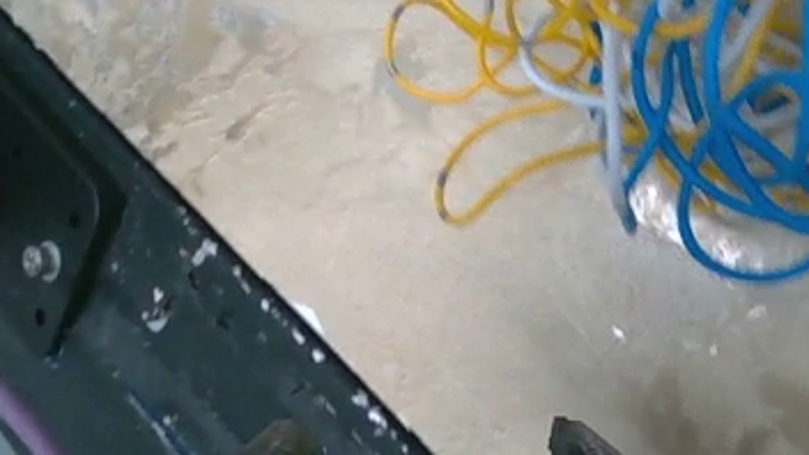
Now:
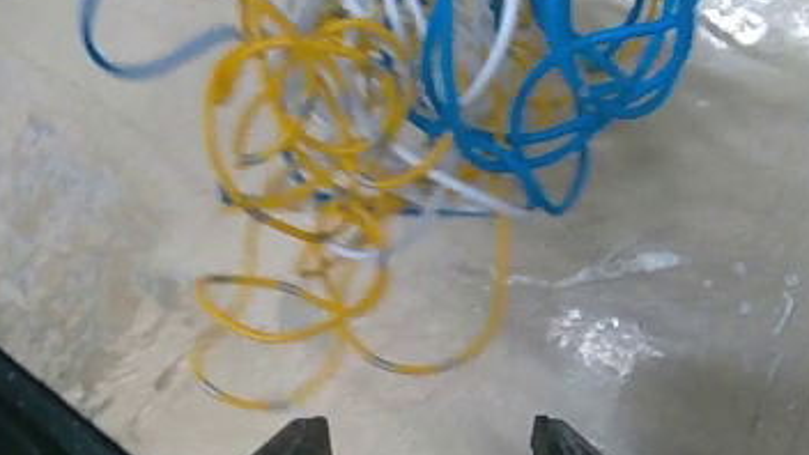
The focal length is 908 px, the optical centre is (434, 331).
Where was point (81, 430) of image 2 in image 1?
[141, 172]
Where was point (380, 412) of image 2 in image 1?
[471, 195]
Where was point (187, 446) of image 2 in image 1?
[253, 205]
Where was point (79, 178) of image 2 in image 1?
out of view
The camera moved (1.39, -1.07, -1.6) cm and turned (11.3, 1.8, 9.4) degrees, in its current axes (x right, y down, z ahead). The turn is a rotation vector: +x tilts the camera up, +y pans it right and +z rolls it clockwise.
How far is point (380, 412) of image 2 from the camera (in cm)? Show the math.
In image 1: (471, 195)
Lens distortion: small
Without the rotation = (471, 195) rotated by (-11.3, -1.8, -9.4) degrees = (434, 373)
Parallax in x = 434 - 380 = 54 px
Pixels from centre = 434 - 434 = 0 px
Depth = (focal length * move right - pixels from centre * move ahead) / parallax = (908 * 1.39 - 0 * (-1.6)) / 54 = (1262.12 - 0) / 54 = 1262.12 / 54 = 23.4 cm
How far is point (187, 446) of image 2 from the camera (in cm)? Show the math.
In image 1: (253, 205)
Lens distortion: small
Without the rotation = (253, 205) rotated by (-11.3, -1.8, -9.4) degrees = (221, 418)
Parallax in x = 221 - 187 = 34 px
Pixels from centre = 221 - 434 = -213 px
Depth = (focal length * move right - pixels from centre * move ahead) / parallax = (908 * 1.39 - (-213) * (-1.6)) / 34 = (1262.12 - 340.8) / 34 = 921.32 / 34 = 27.1 cm
